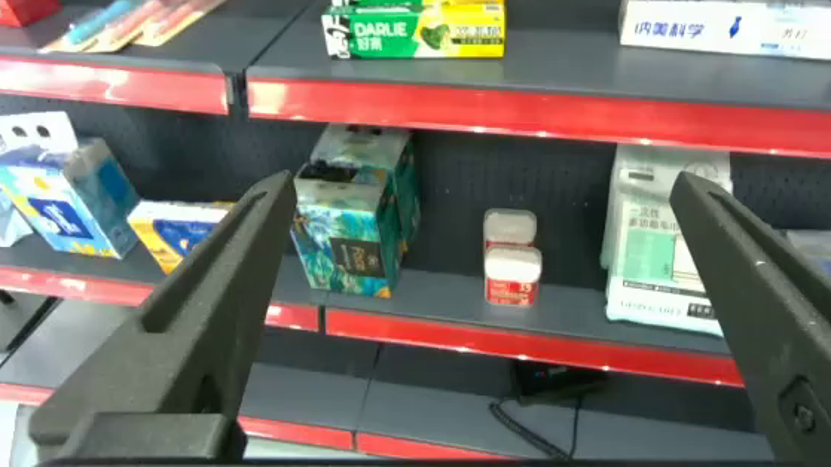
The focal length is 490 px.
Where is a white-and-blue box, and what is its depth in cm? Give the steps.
Pixel: (69, 189)
Opposite edges: (34, 226), (116, 160)
Size in pixels = sqrt((116 - 34)**2 + (226 - 160)**2) = 105 px
Actual size ~ 18.7 cm
Distance from the camera = focal length * actual size / size in pixels = 490 * 18.7 / 105 = 87.3 cm
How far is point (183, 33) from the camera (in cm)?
56.3
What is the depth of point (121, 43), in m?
0.55
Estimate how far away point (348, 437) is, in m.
1.00
